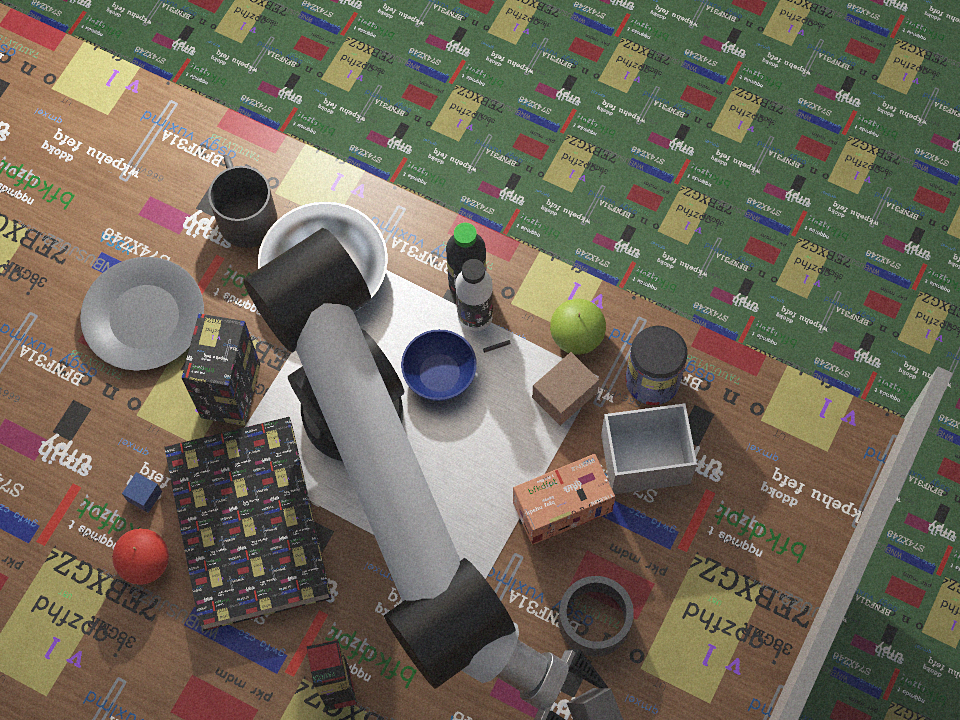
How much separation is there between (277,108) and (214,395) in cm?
127.7

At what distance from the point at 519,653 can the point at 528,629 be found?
0.238 meters

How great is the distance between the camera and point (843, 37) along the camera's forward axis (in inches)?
134.75

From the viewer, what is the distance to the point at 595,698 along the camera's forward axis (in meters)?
2.017

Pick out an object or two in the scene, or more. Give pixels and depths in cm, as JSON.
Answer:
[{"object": "box", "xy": [563, 499], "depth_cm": 220.6}, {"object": "bin", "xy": [648, 448], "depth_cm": 230.0}]

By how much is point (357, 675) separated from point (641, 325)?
24.17 inches

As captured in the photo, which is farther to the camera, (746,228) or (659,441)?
(746,228)

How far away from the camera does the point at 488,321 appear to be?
235.6cm

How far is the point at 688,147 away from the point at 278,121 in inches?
31.59

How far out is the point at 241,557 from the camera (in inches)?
87.48

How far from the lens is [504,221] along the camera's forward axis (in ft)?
10.770

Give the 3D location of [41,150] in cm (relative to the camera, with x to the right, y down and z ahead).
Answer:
(-63.3, -30.2, 248.1)

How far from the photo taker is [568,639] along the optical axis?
2.181 meters

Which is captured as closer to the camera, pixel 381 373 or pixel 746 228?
pixel 381 373

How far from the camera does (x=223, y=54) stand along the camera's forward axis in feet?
11.242

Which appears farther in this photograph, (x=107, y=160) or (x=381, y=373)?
(x=107, y=160)

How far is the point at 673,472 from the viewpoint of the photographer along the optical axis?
7.299ft

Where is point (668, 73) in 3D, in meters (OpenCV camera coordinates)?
(0.373, -0.567, 3.398)
